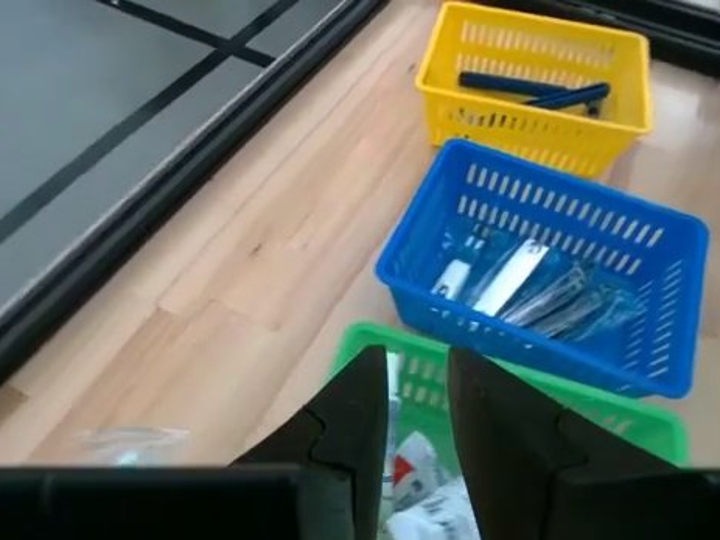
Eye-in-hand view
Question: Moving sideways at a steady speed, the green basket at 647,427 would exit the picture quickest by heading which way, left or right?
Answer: right

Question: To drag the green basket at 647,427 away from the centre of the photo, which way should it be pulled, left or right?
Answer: right

